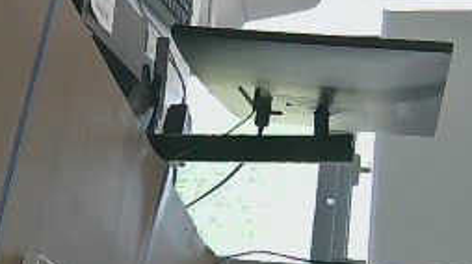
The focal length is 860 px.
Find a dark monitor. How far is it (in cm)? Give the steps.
Location: (374, 84)
Opposite edges: (195, 75), (443, 91)
Size in pixels = √((443 - 195)² + (91 - 75)²) = 249 px
Actual size ≈ 31.7 cm
Distance from the camera = focal length × actual size / size in pixels = 860 × 31.7 / 249 = 109.5 cm
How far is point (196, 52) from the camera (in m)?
1.08
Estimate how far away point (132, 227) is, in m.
1.03
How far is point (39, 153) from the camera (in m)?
0.77
